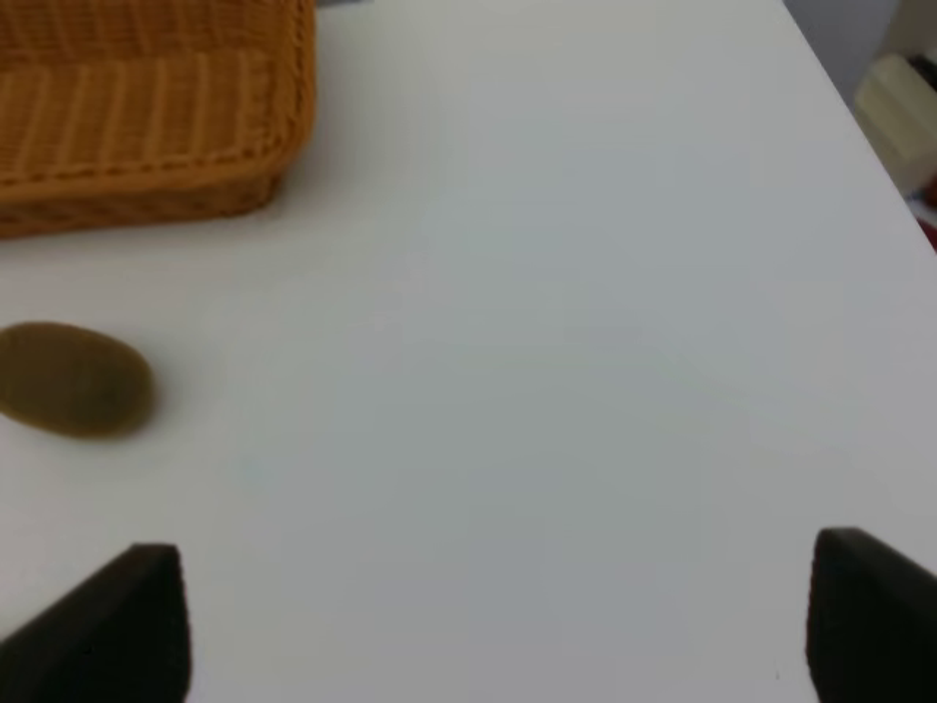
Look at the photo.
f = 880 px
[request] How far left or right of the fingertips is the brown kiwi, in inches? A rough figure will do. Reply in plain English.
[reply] Roughly 7 inches left for the brown kiwi.
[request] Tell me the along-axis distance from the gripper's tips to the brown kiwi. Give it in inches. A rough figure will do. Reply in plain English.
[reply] Roughly 10 inches ahead of the tips.
